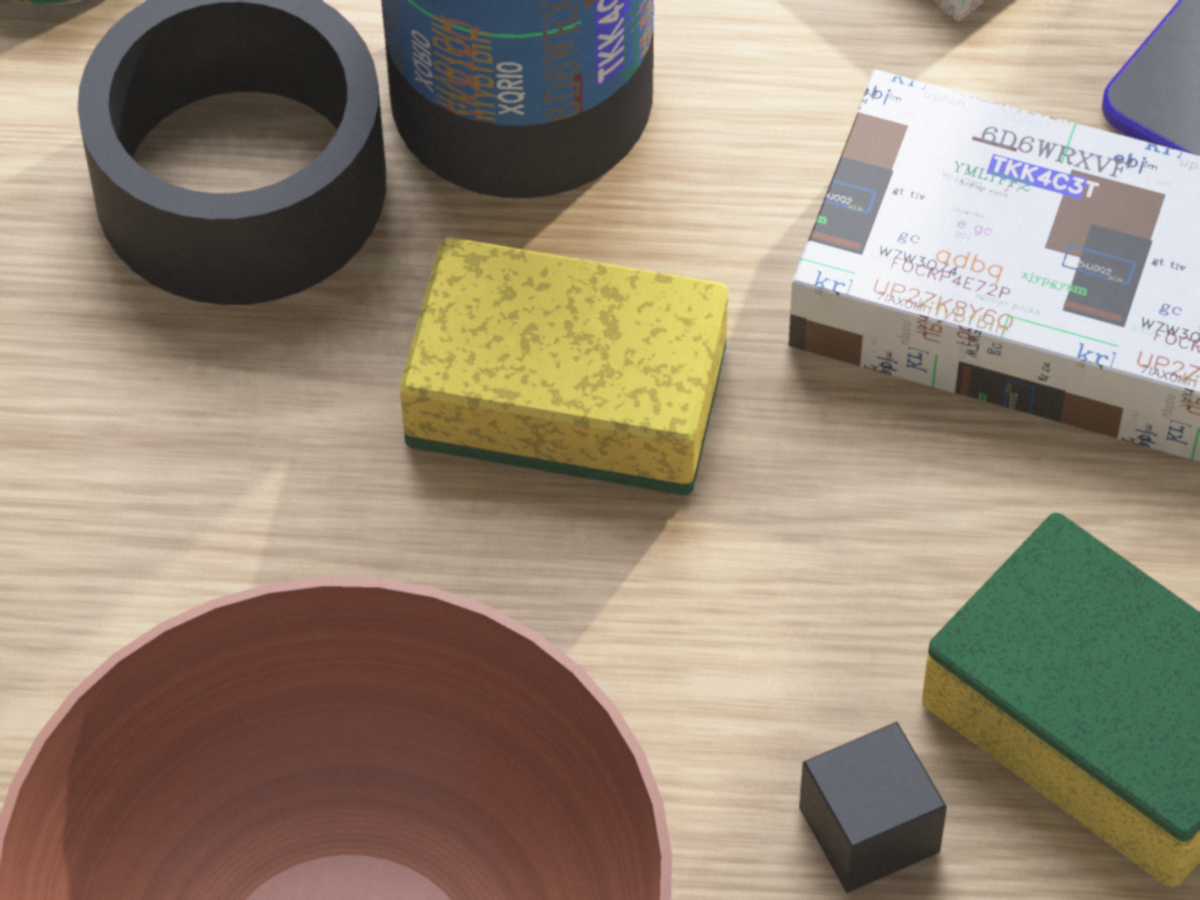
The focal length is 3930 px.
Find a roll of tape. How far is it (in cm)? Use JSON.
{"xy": [249, 225], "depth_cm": 122.8}
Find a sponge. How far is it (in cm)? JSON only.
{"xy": [565, 365], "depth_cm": 121.0}
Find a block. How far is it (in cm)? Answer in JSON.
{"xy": [872, 807], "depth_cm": 113.2}
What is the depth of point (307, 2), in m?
1.268
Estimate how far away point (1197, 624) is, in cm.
115.7
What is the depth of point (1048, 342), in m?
1.209
